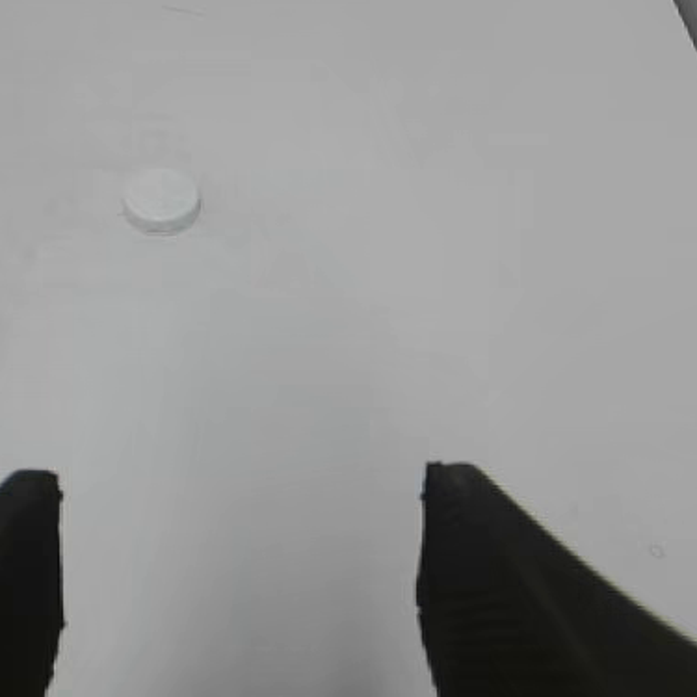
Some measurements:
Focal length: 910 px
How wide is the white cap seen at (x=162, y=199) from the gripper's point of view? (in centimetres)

~3.9 centimetres

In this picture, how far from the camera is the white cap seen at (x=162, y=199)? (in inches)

~18.9 inches

